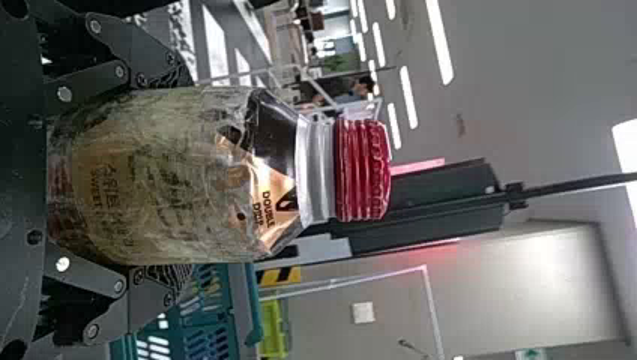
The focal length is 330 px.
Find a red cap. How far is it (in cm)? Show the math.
Position in the image: (361, 146)
Endpoints: (362, 122), (362, 219)
Size in pixels = 219 - 122 = 97 px
Actual size ≈ 3.8 cm
Depth = focal length × actual size / size in pixels = 330 × 3.8 / 97 = 12.9 cm
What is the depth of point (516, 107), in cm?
282.6
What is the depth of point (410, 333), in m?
2.098
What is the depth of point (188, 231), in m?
0.116
